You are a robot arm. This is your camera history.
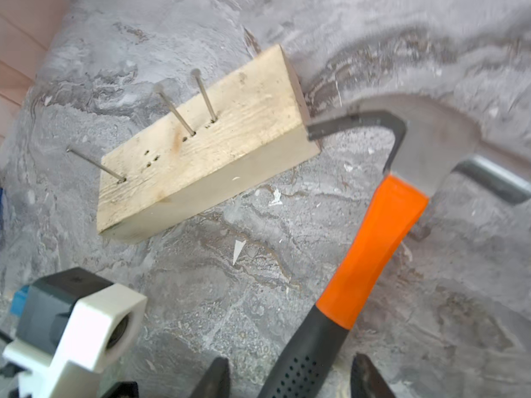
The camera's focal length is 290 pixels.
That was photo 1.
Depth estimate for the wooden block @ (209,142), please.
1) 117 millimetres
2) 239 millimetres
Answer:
2) 239 millimetres
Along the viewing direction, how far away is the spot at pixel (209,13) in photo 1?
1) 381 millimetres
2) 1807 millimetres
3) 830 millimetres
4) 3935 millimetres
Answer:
1) 381 millimetres
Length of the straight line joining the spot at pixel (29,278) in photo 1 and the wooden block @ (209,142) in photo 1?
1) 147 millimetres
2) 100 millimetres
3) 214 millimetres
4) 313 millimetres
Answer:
4) 313 millimetres
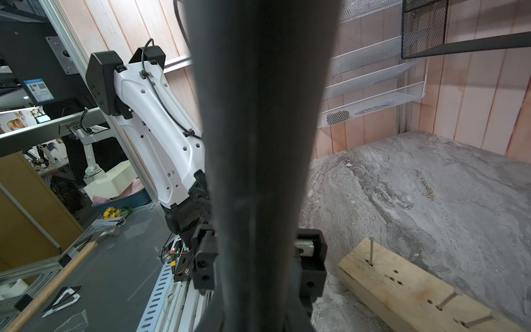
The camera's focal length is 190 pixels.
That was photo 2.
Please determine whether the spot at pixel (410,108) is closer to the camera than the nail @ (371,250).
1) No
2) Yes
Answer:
1) No
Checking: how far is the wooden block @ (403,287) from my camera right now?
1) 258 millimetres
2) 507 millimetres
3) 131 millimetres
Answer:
1) 258 millimetres
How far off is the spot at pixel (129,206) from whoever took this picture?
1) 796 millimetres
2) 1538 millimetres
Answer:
1) 796 millimetres
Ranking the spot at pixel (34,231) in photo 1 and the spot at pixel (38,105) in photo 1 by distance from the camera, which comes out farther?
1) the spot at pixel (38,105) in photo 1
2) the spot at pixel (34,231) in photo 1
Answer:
1) the spot at pixel (38,105) in photo 1
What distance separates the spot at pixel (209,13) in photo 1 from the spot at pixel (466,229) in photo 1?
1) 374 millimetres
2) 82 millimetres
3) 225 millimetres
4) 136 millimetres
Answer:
1) 374 millimetres
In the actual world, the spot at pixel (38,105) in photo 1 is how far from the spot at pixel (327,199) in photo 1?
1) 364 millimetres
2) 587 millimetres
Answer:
2) 587 millimetres
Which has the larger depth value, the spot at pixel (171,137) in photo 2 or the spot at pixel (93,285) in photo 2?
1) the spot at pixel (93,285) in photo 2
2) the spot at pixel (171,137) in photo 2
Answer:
1) the spot at pixel (93,285) in photo 2
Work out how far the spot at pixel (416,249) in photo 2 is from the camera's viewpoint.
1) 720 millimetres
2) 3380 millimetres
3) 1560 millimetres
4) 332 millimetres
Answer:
4) 332 millimetres
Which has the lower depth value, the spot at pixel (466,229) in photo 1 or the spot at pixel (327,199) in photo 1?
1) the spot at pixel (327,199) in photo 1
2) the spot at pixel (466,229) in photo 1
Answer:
2) the spot at pixel (466,229) in photo 1
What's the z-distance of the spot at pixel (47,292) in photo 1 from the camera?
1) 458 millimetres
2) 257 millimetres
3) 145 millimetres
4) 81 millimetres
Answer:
3) 145 millimetres
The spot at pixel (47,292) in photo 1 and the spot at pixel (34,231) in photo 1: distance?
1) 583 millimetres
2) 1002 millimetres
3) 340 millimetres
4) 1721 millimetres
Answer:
3) 340 millimetres
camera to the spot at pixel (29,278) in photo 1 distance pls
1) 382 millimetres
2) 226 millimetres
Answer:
1) 382 millimetres
